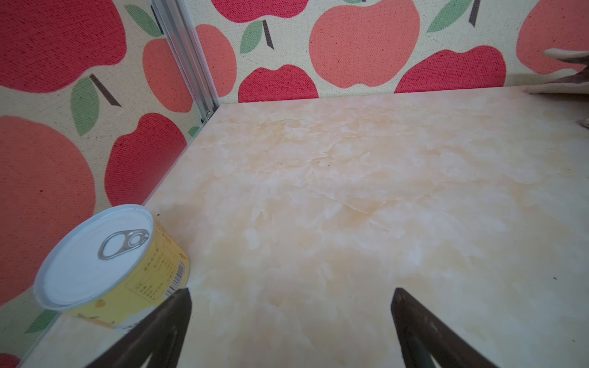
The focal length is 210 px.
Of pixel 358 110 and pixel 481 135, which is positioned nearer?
pixel 481 135

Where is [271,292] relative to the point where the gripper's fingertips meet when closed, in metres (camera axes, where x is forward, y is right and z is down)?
(0.080, -0.015, 0.038)

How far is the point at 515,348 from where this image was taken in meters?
0.132

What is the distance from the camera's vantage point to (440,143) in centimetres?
27.2

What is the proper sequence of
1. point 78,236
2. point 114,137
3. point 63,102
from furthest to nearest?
1. point 114,137
2. point 63,102
3. point 78,236

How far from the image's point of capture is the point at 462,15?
32.8 cm

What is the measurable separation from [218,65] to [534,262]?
0.525 m

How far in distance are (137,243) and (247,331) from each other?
104mm

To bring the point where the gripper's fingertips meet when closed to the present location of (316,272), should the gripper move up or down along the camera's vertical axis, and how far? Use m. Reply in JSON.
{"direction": "down", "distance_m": 0.025}

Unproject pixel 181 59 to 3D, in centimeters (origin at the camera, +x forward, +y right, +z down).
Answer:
(40.6, -21.4, -22.2)

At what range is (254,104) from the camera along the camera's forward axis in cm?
42.3

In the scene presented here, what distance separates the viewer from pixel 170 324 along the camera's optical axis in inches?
3.15

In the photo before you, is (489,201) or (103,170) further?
(103,170)

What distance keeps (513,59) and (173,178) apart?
0.588 meters

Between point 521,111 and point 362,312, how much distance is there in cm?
36.1

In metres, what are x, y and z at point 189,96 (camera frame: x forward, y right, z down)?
(0.446, -0.217, -0.170)

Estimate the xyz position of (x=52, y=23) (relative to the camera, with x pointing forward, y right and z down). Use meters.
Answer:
(0.227, -0.263, -0.162)

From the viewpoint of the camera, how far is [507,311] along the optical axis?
145 mm

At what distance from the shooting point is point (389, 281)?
6.61 inches

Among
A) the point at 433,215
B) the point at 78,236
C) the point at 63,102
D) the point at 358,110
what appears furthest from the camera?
the point at 358,110

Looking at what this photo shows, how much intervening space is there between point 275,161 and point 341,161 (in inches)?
3.55

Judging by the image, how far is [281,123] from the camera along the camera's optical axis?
36.0 centimetres

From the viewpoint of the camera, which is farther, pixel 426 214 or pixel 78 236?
pixel 426 214

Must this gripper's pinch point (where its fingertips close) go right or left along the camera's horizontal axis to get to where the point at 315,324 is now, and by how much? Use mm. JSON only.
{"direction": "right", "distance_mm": 20}

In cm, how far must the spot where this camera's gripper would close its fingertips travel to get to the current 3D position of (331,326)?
8.3

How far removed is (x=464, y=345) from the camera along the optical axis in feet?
0.204

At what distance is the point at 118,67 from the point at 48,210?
0.199 m
